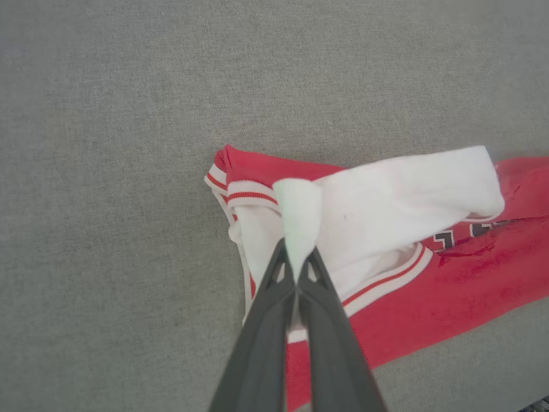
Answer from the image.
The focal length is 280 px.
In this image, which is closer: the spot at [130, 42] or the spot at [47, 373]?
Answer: the spot at [47, 373]
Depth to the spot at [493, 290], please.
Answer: 9.0 inches
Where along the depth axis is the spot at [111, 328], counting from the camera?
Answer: 7.8 inches
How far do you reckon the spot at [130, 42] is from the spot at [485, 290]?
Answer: 14.6 inches
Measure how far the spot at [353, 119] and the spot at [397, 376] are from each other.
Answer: 8.5 inches
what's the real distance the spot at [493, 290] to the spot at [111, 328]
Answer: 12.0 inches
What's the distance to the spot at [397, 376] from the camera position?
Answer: 8.7 inches
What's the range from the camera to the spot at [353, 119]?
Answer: 9.3 inches
